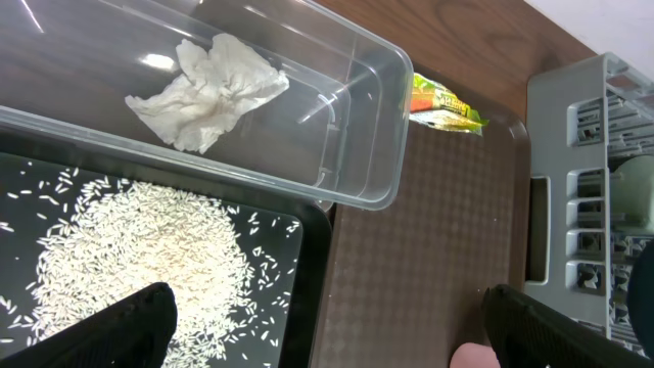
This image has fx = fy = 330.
**Question:** Estimate the position of the snack wrapper with respect to the gripper's fingertips: three numbers x, y, z in cm, camera axes x right, y down, z forward.
**Answer:** [13.4, -12.3, 30.4]

**Question:** Please state where the rice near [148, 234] is relative to the camera as three numbers (x, y, z) in cm, using axes x right, y down, z forward.
**Answer:** [-14.2, 3.9, 26.0]

**Question:** Can you work out the 3D position of the white tissue relative to the camera? Please use x right, y down, z forward and give the numbers in cm.
**Answer:** [-8.3, -8.4, 27.1]

